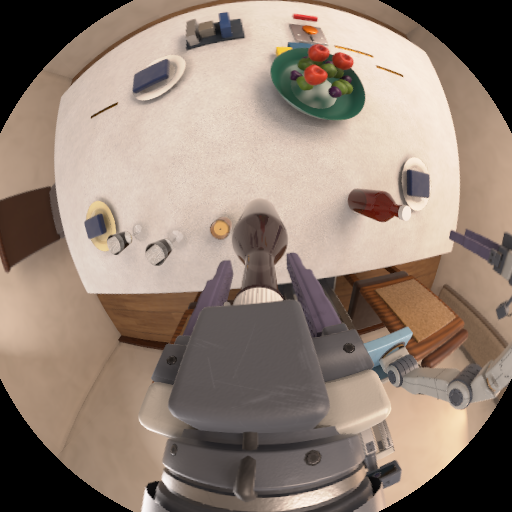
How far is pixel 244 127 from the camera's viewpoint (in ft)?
1.545

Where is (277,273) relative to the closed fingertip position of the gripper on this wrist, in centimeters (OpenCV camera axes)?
(8.4, 6.3, 51.8)

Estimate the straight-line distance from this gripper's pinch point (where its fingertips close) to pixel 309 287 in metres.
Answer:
0.072

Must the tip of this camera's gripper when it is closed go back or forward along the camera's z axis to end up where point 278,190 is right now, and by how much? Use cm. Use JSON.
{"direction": "forward", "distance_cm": 39.2}

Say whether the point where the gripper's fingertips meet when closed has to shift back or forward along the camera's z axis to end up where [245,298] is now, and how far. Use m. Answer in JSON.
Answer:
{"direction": "back", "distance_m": 0.073}

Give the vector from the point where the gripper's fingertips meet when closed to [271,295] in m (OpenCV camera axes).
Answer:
(0.006, 0.015, -0.071)

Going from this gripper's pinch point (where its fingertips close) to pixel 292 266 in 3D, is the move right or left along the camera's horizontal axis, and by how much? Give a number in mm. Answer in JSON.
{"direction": "right", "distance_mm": 26}

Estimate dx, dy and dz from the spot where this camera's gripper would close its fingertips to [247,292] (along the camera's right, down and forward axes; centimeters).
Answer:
(-0.8, 1.4, -6.8)

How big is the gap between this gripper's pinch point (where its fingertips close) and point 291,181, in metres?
0.478

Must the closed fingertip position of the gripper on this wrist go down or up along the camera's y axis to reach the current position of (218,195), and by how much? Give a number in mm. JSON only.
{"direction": "up", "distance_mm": 222}

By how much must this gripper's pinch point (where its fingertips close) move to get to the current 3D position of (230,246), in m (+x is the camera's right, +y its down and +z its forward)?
(-0.100, -0.044, 0.474)

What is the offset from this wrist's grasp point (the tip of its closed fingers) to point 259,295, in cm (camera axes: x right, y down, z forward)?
(-0.1, 1.4, -7.3)

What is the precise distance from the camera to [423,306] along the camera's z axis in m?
0.633

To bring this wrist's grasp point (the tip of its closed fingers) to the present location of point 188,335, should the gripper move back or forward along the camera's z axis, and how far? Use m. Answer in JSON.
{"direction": "back", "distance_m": 0.091}

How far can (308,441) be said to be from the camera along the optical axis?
2.0cm

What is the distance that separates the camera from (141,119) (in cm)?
42.5

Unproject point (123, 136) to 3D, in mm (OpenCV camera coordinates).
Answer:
(-567, -512, 445)

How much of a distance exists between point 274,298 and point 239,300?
21 millimetres
